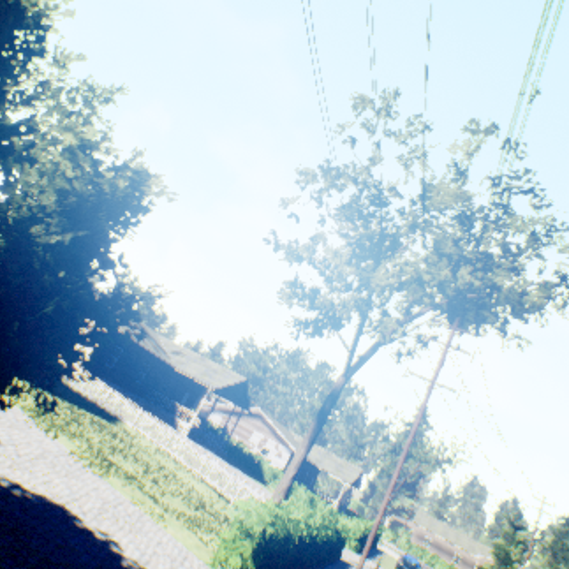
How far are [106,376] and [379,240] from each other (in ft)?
81.3

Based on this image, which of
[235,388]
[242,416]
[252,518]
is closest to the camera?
[252,518]

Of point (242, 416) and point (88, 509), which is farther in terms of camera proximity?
point (242, 416)

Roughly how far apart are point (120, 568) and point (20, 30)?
11.2 metres

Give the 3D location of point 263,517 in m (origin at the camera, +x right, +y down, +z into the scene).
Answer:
(-0.58, 6.48, 17.01)

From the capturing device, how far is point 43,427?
20.0m

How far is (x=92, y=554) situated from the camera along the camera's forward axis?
1252 centimetres

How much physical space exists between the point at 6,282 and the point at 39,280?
453 millimetres

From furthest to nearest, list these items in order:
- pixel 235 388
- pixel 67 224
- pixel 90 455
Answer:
pixel 235 388
pixel 90 455
pixel 67 224

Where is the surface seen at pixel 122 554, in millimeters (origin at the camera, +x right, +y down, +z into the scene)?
(-3647, 5970, 13639)

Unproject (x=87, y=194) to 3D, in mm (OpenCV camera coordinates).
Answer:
(-2864, -1346, 8133)

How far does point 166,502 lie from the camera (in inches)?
893

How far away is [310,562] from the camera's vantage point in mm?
25208

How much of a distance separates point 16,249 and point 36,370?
5.73 ft

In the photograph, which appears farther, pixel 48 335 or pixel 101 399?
pixel 101 399

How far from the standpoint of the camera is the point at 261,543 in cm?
1698

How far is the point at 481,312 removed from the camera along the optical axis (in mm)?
24635

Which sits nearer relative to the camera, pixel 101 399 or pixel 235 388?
pixel 101 399

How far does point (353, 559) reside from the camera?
40837mm

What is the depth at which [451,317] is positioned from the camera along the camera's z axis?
1253 inches

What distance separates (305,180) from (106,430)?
14.8m

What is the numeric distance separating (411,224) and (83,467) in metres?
18.1

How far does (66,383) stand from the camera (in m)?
36.0
